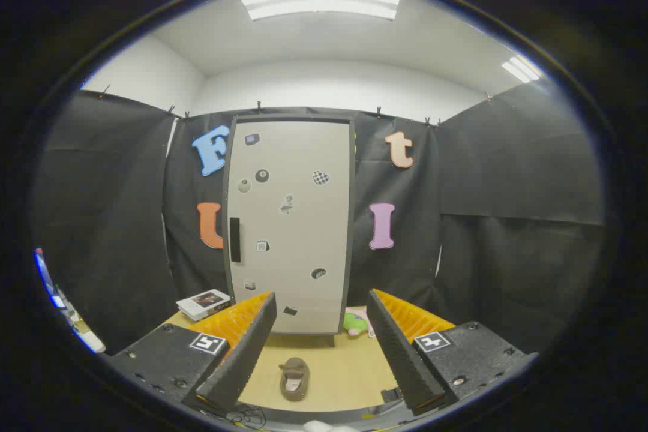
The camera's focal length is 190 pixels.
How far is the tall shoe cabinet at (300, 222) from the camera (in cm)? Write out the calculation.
Real size ~ 37.3 cm
Edges: (226, 219), (351, 225)
Size in pixels = sqrt((351 - 226)**2 + (225 - 219)**2) = 125 px
Distance from the camera = focal length * real size / size in pixels = 190 * 37.3 / 125 = 56.7 cm
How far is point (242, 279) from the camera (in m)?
0.545
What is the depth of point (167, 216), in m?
1.032
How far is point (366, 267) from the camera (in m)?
1.162
